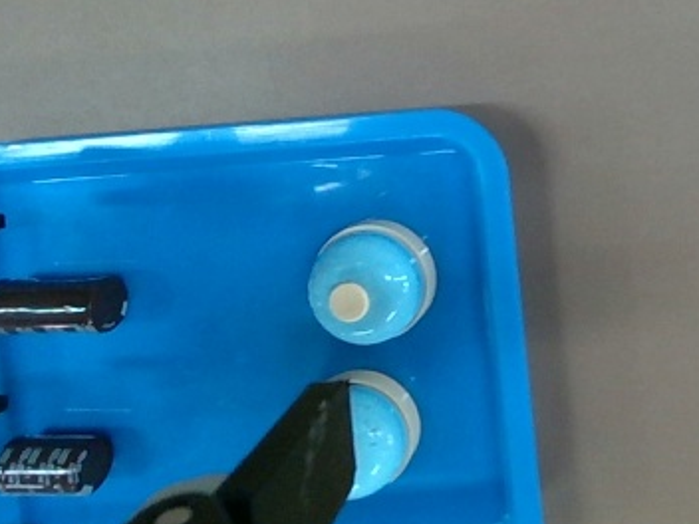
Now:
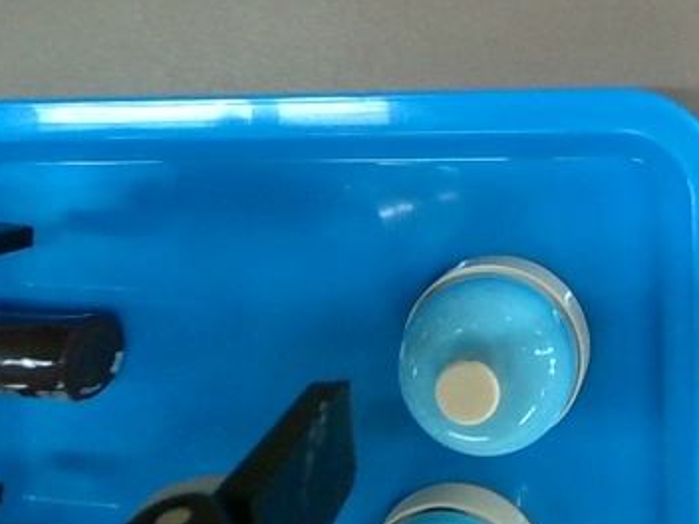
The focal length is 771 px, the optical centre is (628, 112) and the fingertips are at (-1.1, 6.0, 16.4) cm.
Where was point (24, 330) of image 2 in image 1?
[60, 290]
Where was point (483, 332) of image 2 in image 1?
[358, 266]
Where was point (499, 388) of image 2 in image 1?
[368, 299]
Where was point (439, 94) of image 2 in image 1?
[324, 118]
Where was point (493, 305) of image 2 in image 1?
[366, 249]
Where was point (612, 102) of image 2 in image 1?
[433, 118]
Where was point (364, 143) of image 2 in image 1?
[277, 152]
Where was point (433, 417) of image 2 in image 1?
[328, 318]
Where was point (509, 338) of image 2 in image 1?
[375, 269]
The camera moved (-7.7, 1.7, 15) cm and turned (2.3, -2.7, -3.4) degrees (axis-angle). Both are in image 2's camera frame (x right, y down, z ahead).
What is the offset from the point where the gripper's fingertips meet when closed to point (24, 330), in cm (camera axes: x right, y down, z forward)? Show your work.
Same point in image 1: (60, 290)
Lens distortion: small
Corrected for the turn = (60, 290) rotated by (-2.3, 2.7, 3.4) degrees = (99, 284)
Shift in x = 99 − 24 = 75 px
Pixels from centre = 99 − 628 = -529 px
Depth = (focal length × move right − pixels from centre × move ahead) / shift = (771 × (-7.7) − (-529) × 15) / 75 = (-5936.7 − (-7935)) / 75 = 1998.3 / 75 = 26.6 cm
Right of the camera ≈ -21.1 cm
Down from the camera ≈ 7.7 cm
Offset = (right, down, depth) − fingertips = (-21.1, 7.7, 26.6) − (-1.1, 6.0, 16.4) = (-20.0, 1.7, 10.2) cm
Would closing now pinch that exact spot? no
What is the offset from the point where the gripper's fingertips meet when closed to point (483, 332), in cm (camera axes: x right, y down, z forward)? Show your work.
Same point in image 1: (358, 266)
Lens distortion: small
Corrected for the turn = (358, 266) rotated by (-2.3, 2.7, 3.4) degrees = (387, 281)
Shift in x = 387 − 483 = -96 px
Pixels from centre = 387 − 628 = -241 px
Depth = (focal length × move right − pixels from centre × move ahead) / shift = (771 × (-7.7) − (-241) × 15) / (-96) = (-5936.7 − (-3615)) / (-96) = -2321.7 / (-96) = 24.2 cm
Right of the camera = (x − centre x) × depth / focal length = (483 − 628) × 24.2 / 771 = -4.6 cm
Down from the camera = (y − centre y) × depth / focal length = (332 − 112) × 24.2 / 771 = 6.9 cm
Offset = (right, down, depth) − fingertips = (-4.6, 6.9, 24.2) − (-1.1, 6.0, 16.4) = (-3.5, 0.9, 7.8) cm
Would closing now pinch that exact spot? no
